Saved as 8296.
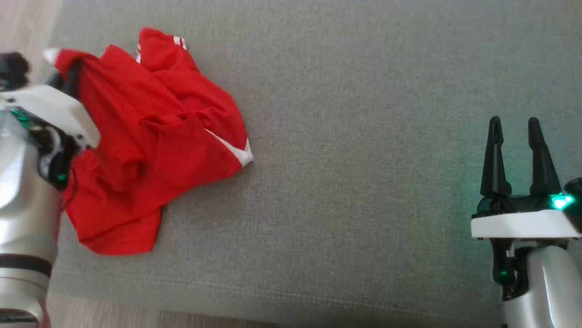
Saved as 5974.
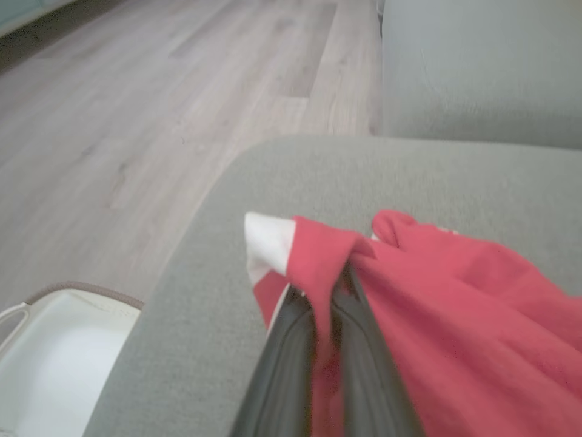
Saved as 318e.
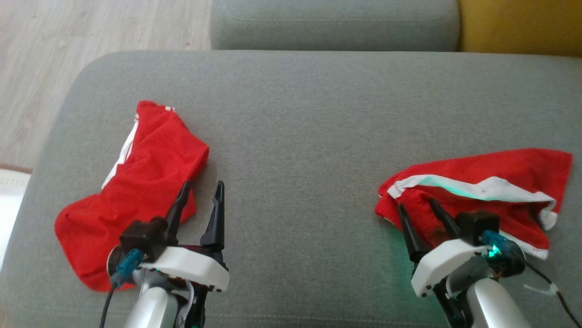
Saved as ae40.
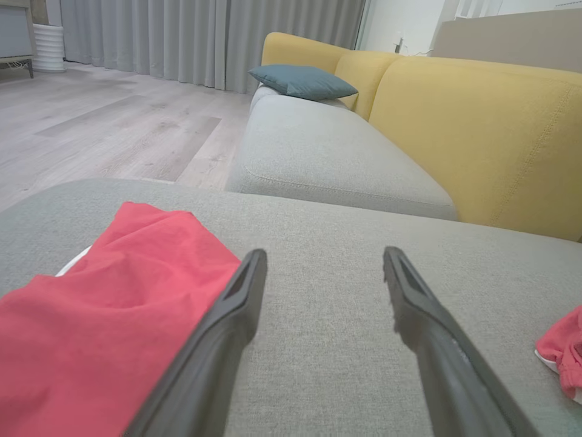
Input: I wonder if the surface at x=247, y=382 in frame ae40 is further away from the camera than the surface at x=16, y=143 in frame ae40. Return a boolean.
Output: false
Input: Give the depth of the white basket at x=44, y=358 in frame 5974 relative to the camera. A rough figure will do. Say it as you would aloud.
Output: four hundred seventy-eight millimetres
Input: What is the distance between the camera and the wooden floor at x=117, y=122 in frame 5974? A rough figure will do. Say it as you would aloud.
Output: one thousand one hundred nineteen millimetres
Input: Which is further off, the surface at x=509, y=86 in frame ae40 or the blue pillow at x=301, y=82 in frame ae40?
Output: the blue pillow at x=301, y=82 in frame ae40
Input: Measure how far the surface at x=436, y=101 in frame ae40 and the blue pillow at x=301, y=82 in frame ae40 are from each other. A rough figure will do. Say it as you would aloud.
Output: eight hundred forty-nine millimetres
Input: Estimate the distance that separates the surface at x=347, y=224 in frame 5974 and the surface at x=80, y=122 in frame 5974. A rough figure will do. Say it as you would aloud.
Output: one thousand two hundred fifty-two millimetres
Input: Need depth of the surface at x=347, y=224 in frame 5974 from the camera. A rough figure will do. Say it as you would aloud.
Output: two hundred forty-three millimetres
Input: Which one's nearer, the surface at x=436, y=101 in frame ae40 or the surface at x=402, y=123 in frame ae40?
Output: the surface at x=436, y=101 in frame ae40
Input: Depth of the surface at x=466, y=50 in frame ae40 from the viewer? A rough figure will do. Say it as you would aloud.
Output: one thousand three hundred twenty-four millimetres
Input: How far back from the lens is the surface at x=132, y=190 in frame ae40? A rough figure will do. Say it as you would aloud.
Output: four hundred twenty-five millimetres
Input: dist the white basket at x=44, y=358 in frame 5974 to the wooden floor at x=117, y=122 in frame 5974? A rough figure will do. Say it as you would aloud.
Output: eight hundred eighty-two millimetres
